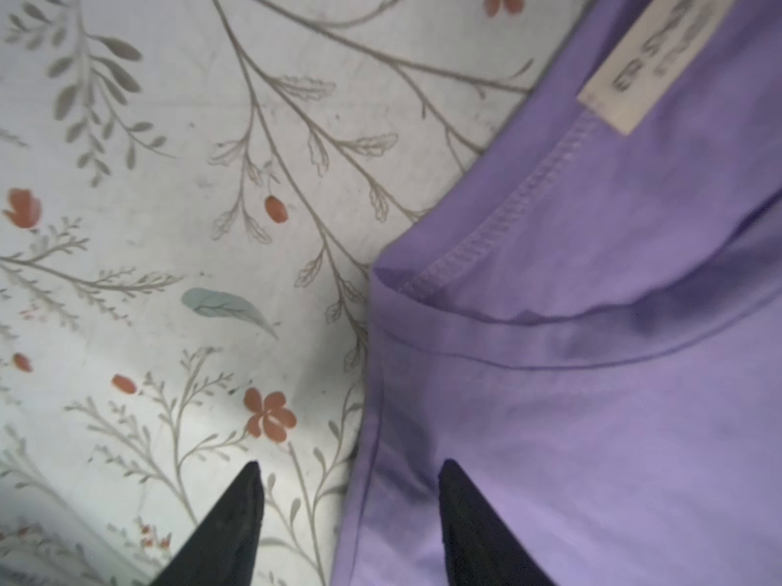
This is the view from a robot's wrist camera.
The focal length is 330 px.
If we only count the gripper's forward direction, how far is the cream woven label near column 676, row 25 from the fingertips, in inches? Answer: approx. 1.6in
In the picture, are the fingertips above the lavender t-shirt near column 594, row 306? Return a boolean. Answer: false
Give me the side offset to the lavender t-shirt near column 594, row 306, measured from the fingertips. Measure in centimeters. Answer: right: 7.3cm
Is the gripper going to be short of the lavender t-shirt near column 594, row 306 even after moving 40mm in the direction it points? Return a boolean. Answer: false
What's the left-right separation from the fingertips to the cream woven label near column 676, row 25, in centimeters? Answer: right: 8.3cm
